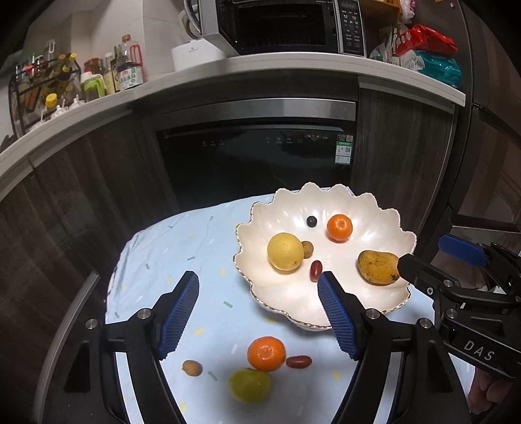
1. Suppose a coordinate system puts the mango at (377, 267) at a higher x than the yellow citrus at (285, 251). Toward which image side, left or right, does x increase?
right
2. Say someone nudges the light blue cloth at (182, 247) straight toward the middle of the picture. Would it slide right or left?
right
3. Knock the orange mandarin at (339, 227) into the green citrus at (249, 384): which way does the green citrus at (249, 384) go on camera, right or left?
left
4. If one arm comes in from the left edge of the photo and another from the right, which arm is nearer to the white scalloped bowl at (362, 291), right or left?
right
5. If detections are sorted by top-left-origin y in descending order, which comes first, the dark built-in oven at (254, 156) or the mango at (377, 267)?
the mango
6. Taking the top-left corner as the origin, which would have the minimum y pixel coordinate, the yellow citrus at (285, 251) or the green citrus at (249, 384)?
the yellow citrus
